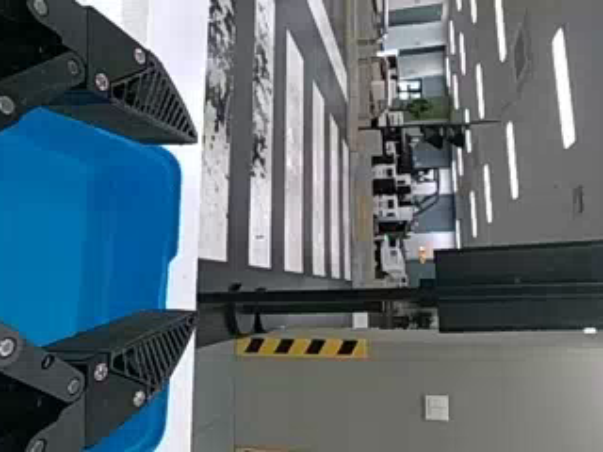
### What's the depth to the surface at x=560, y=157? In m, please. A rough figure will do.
4.1

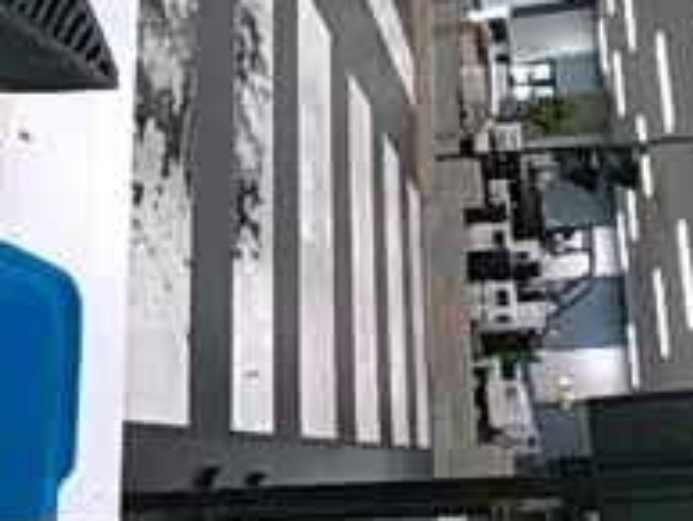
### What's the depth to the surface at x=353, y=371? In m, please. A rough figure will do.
4.4

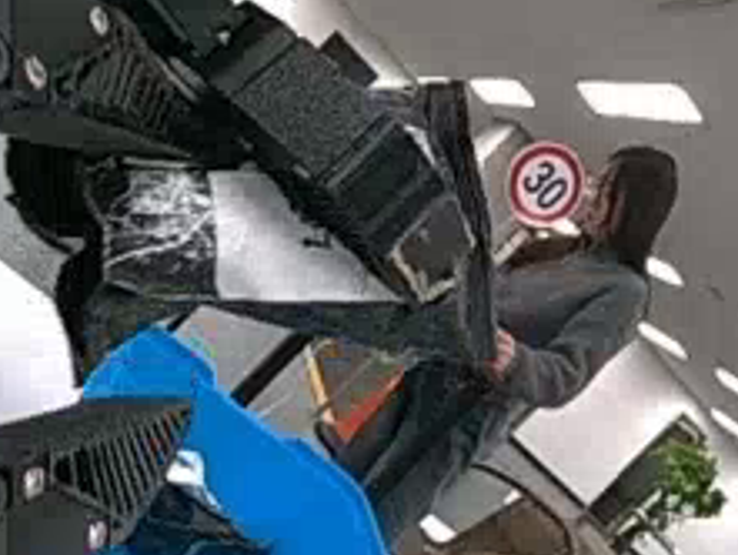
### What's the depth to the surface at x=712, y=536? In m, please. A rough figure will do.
7.5

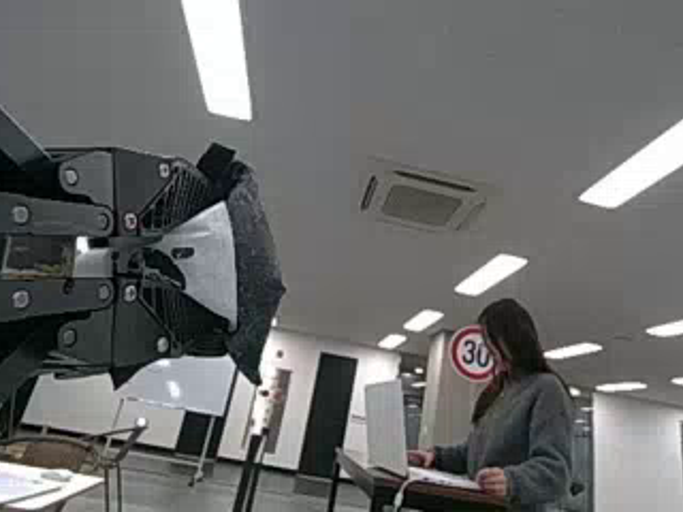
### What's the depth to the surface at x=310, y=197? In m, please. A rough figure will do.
3.8

